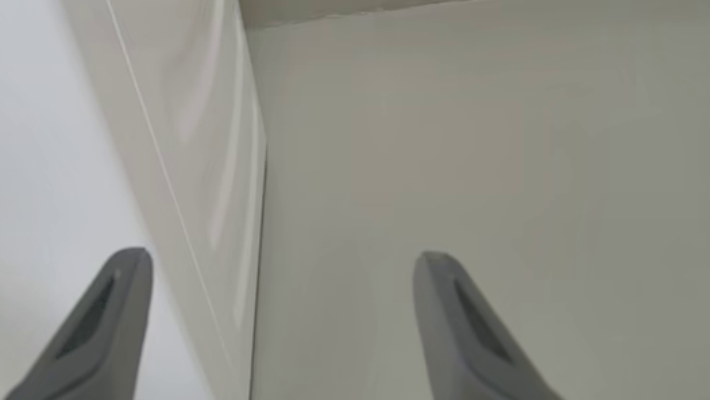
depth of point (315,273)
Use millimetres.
632

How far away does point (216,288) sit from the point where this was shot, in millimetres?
455

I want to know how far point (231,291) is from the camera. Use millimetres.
501

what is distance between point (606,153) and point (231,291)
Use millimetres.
423

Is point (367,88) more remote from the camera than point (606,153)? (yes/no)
yes

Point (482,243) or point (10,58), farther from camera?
point (482,243)

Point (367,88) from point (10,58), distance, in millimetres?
627

